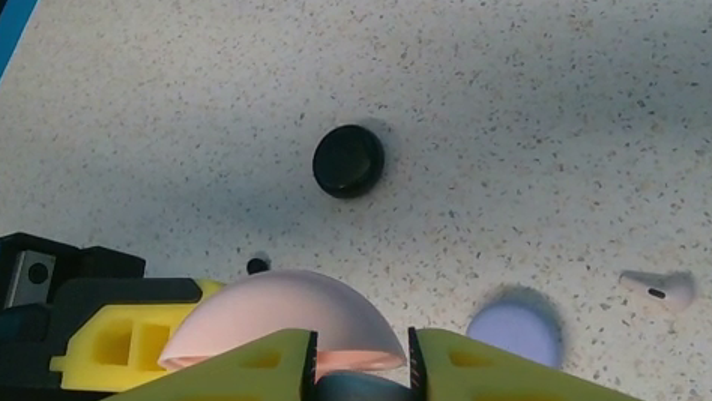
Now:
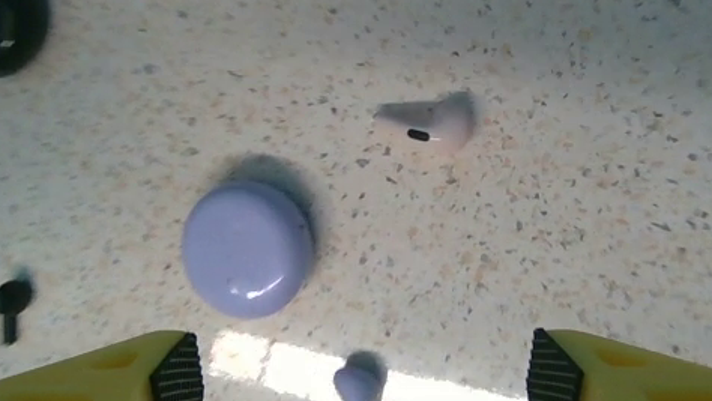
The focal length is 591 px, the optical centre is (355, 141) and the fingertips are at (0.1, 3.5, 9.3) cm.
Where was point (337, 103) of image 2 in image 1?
[591, 263]
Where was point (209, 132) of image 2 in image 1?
[490, 265]
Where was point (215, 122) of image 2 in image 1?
[496, 259]
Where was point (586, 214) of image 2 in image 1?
out of view
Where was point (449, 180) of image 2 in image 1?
[670, 331]
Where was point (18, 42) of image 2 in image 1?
[364, 180]
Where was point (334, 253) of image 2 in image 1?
[573, 367]
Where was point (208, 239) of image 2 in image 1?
[489, 334]
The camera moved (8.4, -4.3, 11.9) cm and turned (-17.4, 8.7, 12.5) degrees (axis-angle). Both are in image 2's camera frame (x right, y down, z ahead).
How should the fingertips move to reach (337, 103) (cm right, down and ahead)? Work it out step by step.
Match in image 1: (591, 263)
Lens distortion: small
With the camera's turn undone = (591, 263) rotated by (17.4, -8.7, -12.5) degrees = (492, 40)
Disparity in x = 492 − 337 = 155 px
Pixels from centre = 492 − 355 = 137 px
Depth = (focal length × move right − pixels from centre × move ahead) / disparity = (591 × 8.4 − 137 × 11.9) / 155 = (4964.4 − 1630.3) / 155 = 3334.1 / 155 = 21.5 cm
Right of the camera = (x − centre x) × depth / focal length = (337 − 355) × 21.5 / 591 = -0.7 cm
Down from the camera = (y − centre y) × depth / focal length = (103 − 141) × 21.5 / 591 = -1.4 cm
From the fingertips = (right, down, depth) − fingertips = (-0.7, -1.4, 21.5) − (0.1, 3.5, 9.3) = (-0.8, -4.9, 12.2) cm
Between the fingers? no
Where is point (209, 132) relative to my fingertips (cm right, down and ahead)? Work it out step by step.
Match in image 1: (490, 265)
Lens distortion: small
With the camera's turn undone = (490, 265) rotated by (17.4, -8.7, -12.5) degrees = (401, 62)
Disparity in x = 401 − 209 = 192 px
Pixels from centre = 401 − 355 = 46 px
Depth = (focal length × move right − pixels from centre × move ahead) / disparity = (591 × 8.4 − 46 × 11.9) / 192 = (4964.4 − 547.4) / 192 = 4417 / 192 = 23.0 cm
Right of the camera = (x − centre x) × depth / focal length = (209 − 355) × 23.0 / 591 = -5.7 cm
Down from the camera = (y − centre y) × depth / focal length = (132 − 141) × 23.0 / 591 = -0.4 cm
From the fingertips = (right, down, depth) − fingertips = (-5.7, -0.4, 23.0) − (0.1, 3.5, 9.3) = (-5.8, -3.9, 13.7) cm
Between the fingers? no
